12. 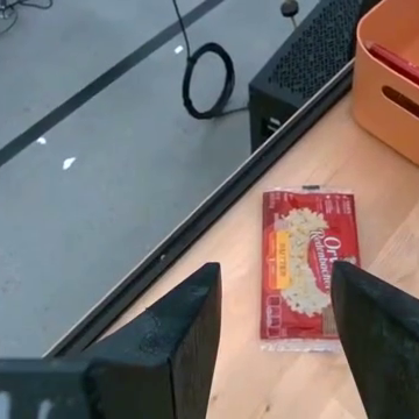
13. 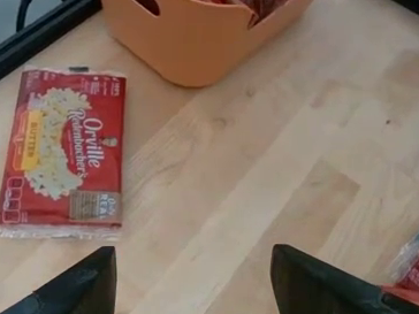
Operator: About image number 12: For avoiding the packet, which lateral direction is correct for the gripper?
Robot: left
